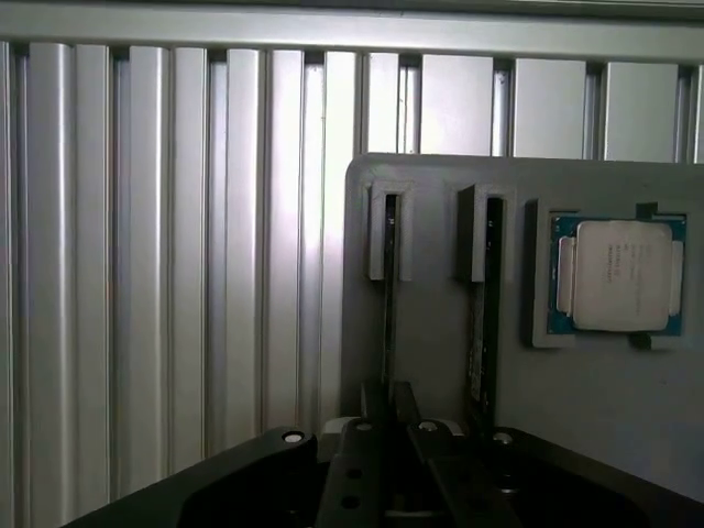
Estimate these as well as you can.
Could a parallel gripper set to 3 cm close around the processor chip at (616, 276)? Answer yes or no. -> No.
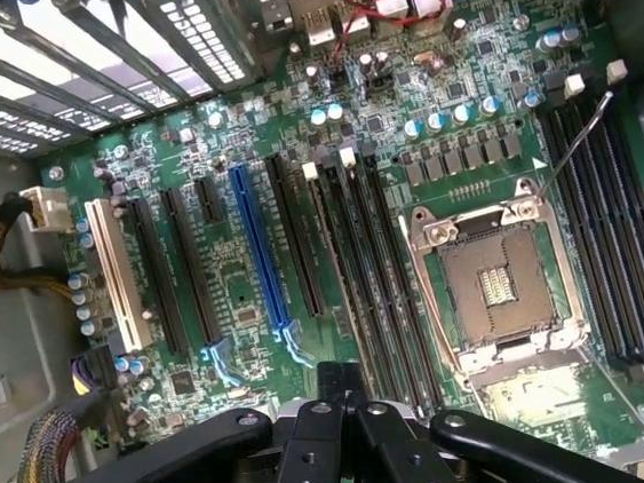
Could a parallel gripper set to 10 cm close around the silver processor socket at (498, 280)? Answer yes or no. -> Yes.
